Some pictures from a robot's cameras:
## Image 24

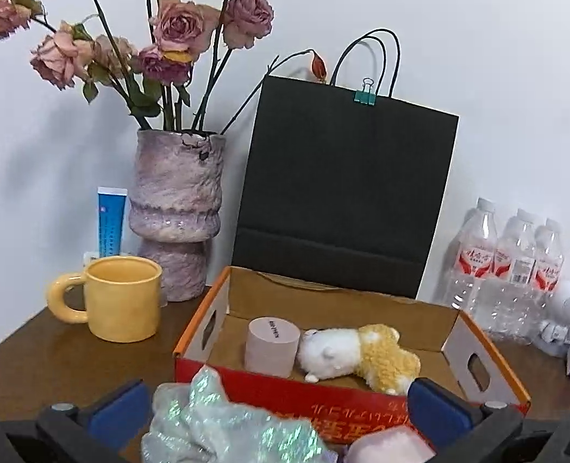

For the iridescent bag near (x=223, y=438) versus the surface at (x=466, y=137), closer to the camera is the iridescent bag near (x=223, y=438).
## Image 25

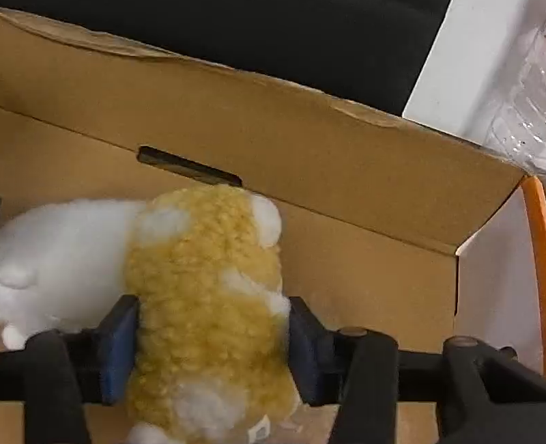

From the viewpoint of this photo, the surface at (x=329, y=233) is 26.2 centimetres away.
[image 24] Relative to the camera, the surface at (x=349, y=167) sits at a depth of 49.6 centimetres.
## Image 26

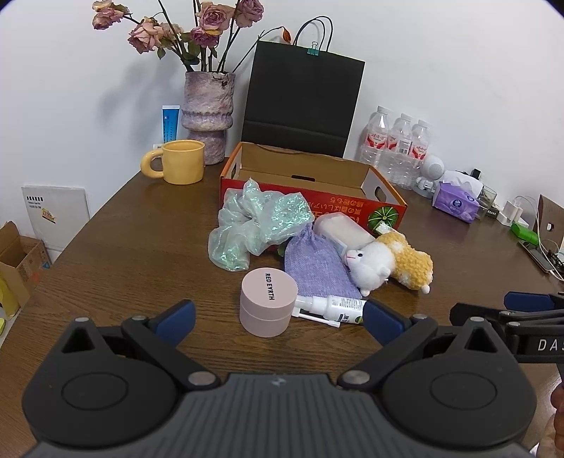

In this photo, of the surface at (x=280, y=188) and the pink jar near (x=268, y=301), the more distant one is the surface at (x=280, y=188).
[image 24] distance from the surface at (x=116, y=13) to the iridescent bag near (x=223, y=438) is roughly 65.4 centimetres
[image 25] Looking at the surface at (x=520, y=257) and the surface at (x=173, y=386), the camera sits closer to the surface at (x=173, y=386).
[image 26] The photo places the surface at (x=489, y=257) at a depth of 48.9 centimetres.
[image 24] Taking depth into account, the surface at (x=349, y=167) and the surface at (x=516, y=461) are 44.3 centimetres apart.
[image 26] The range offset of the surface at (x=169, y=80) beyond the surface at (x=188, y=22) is 10.0 centimetres.
